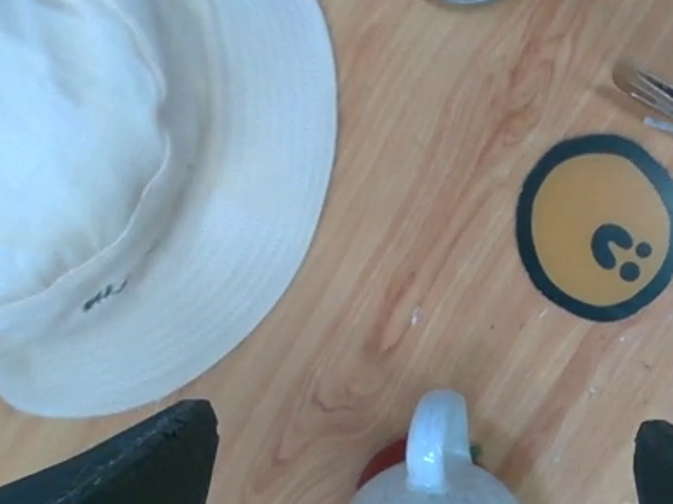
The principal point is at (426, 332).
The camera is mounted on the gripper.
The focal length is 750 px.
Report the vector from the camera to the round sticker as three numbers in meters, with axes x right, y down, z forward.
(0.087, -0.063, 0.366)

